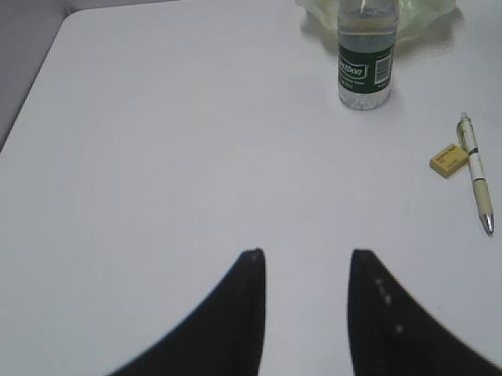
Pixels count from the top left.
Q: Which way must you shift to be aligned with the bottle: left or right? Tell me briefly.
A: My answer: right.
Q: In this wrist-cam shot, is the eraser located at (453, 156) on the left or the right side of the fingers? Tell me briefly.
A: Pretty sure it's right.
Q: Along the gripper's pointing direction, would the bottle lie beyond a 30 inches advance?
A: no
Q: Compute the depth of the eraser located at (453, 156) in camera coordinates. In inches, please. Tell me briefly.
A: I'd say 17.2 inches.
